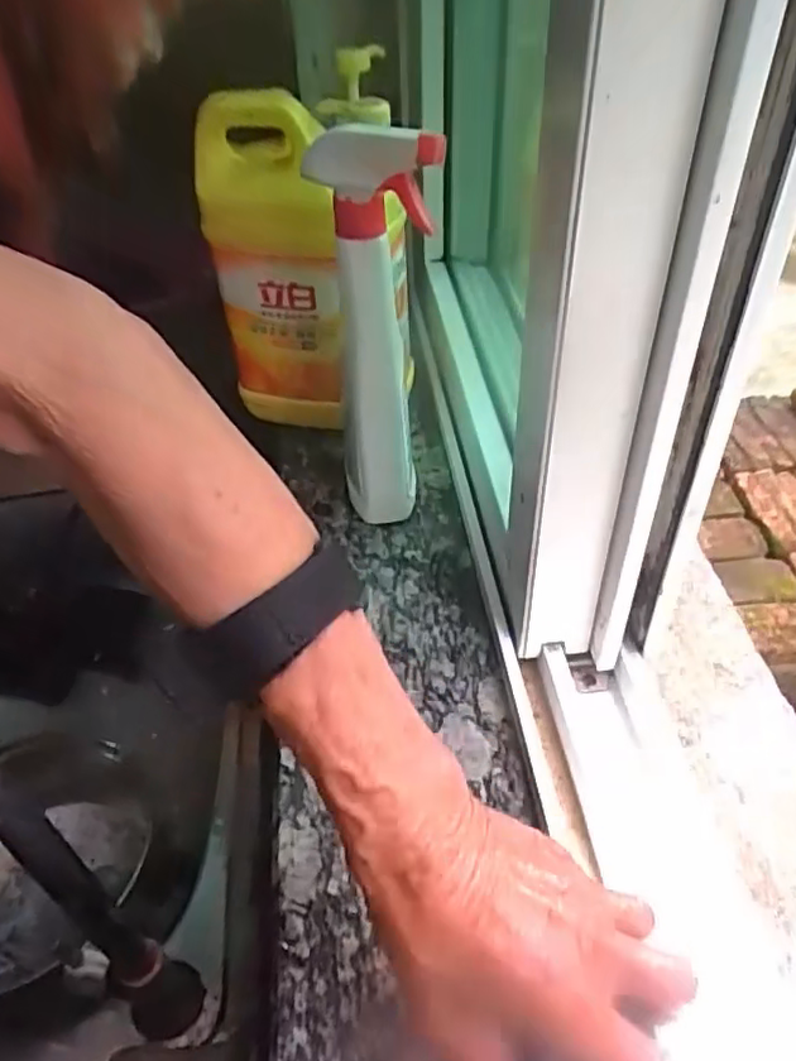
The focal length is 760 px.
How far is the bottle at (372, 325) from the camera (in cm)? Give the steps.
Opposite edges: (395, 127), (362, 521)
True span: about 26.6 cm
Span in the image = sqrt((395 - 362)^2 + (521 - 127)^2) = 395 px
Depth = focal length * true span / span in the image = 760 * 26.6 / 395 = 51.2 cm
